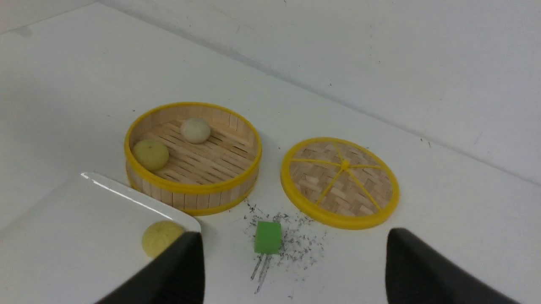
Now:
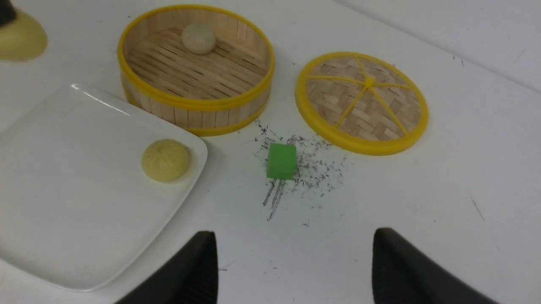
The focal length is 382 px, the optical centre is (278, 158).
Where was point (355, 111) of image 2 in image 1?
[333, 190]
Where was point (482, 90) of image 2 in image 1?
[448, 168]
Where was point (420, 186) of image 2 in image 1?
hidden
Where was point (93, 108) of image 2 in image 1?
[100, 193]
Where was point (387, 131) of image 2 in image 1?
[362, 207]
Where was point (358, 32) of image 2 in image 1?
[335, 119]
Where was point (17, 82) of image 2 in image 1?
[32, 171]
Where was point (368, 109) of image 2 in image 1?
[345, 188]
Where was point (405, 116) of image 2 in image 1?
[378, 193]
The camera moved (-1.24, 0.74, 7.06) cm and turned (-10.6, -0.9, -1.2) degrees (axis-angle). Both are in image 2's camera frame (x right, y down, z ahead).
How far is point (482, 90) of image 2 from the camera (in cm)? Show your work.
In image 1: (448, 168)
Lens distortion: small
Corrected for the turn = (448, 168) rotated by (10.6, 0.9, 1.2) degrees = (458, 100)
Shift in x = 458 - 482 = -24 px
Pixels from centre = 458 - 278 = 180 px
Depth = (focal length · move right - pixels from centre · move ahead) / shift = (382 · (-1.24) - 180 · 7.06) / (-24) = (-473.68 - 1270.8) / (-24) = -1744.48 / (-24) = 72.7 cm
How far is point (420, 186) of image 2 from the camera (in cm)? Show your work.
In image 1: hidden, so can't triangulate
Depth ≈ 55.0 cm
